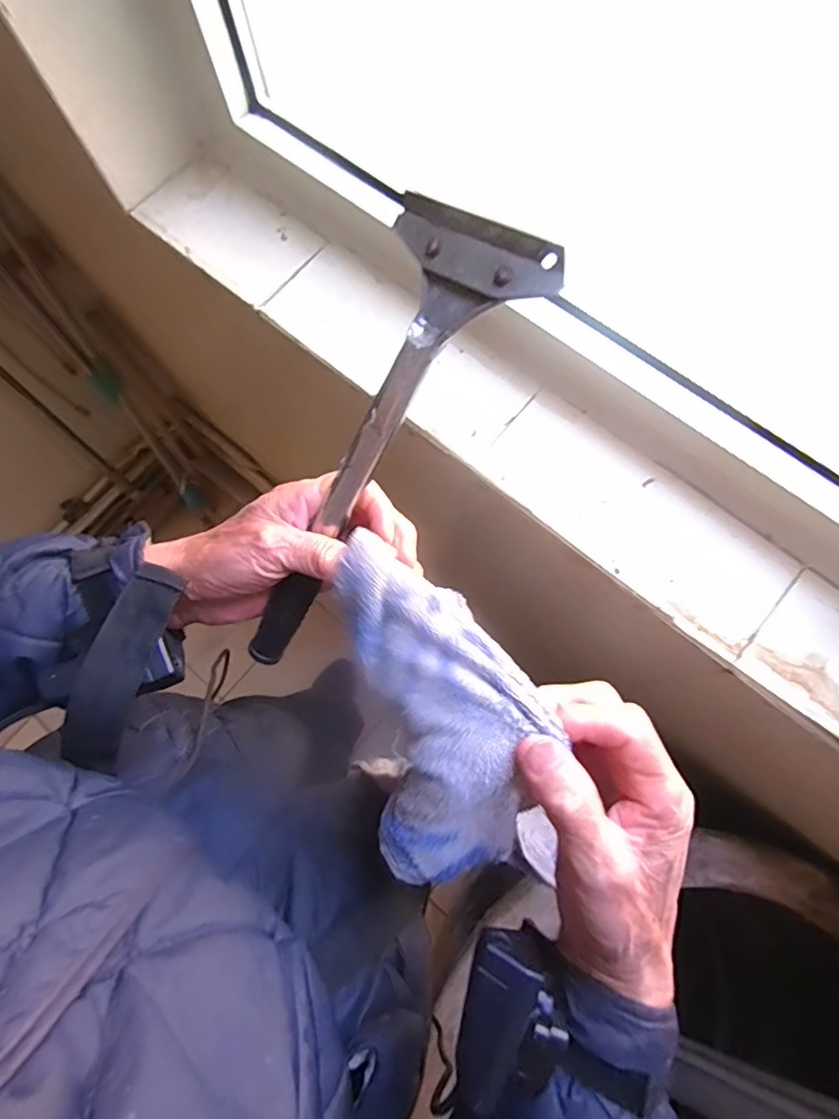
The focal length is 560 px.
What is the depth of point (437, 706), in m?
0.258
